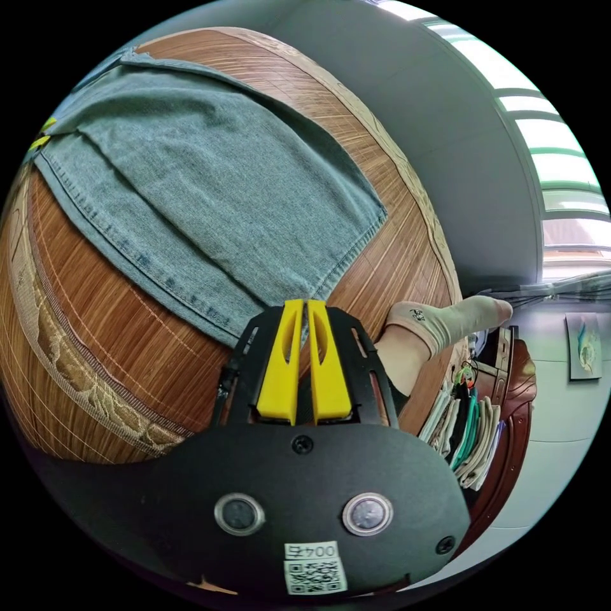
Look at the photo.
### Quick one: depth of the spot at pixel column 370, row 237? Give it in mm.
Roughly 274 mm from the viewpoint.

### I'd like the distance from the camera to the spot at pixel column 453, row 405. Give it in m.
The spot at pixel column 453, row 405 sits about 0.510 m away.

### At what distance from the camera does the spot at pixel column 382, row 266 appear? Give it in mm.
It's roughly 317 mm from the lens.

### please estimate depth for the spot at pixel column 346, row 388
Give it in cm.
The camera is 6.6 cm from the spot at pixel column 346, row 388.

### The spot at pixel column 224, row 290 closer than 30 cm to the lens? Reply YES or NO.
YES.

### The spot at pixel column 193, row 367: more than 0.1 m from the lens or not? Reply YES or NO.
YES.

